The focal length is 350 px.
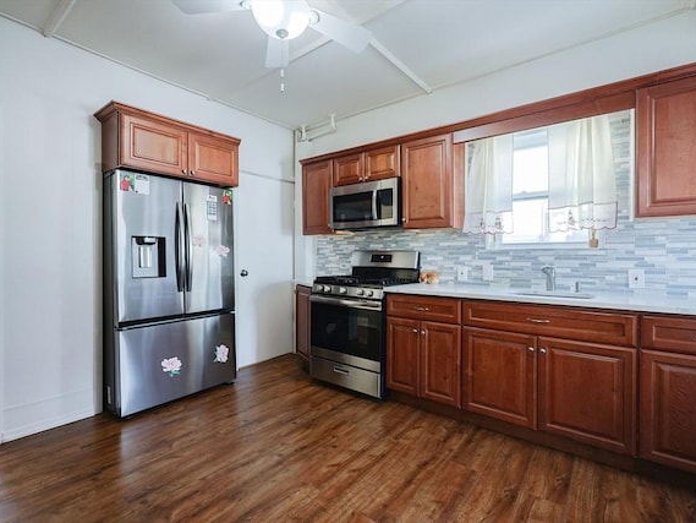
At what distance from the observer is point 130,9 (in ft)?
7.39

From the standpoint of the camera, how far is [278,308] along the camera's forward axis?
14.0ft

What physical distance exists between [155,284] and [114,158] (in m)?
0.96

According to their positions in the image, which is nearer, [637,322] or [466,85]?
[637,322]

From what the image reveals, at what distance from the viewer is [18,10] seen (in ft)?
7.52

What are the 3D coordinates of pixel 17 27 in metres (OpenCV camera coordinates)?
(-2.19, -1.55, 2.42)

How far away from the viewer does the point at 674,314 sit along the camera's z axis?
1.75m

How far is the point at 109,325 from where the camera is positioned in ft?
8.89

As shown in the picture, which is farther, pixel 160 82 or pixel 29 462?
pixel 160 82

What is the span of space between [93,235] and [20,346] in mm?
861

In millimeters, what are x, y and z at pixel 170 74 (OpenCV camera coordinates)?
(-1514, -1602, 3079)

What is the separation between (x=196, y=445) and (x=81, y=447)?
0.71 meters

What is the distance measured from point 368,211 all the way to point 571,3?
2.02 m

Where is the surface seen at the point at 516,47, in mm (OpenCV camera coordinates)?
(1256, -1589, 2600)

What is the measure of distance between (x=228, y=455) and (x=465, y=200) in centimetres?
252

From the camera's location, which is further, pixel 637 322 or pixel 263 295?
pixel 263 295

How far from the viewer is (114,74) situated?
113 inches

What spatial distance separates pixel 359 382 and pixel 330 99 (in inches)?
107

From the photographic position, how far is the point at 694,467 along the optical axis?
5.63ft

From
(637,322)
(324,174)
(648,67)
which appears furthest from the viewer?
(324,174)

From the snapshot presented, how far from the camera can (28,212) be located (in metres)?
2.46

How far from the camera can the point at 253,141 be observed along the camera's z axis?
3957 millimetres

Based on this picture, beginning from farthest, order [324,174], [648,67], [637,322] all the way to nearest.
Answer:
[324,174] > [648,67] > [637,322]
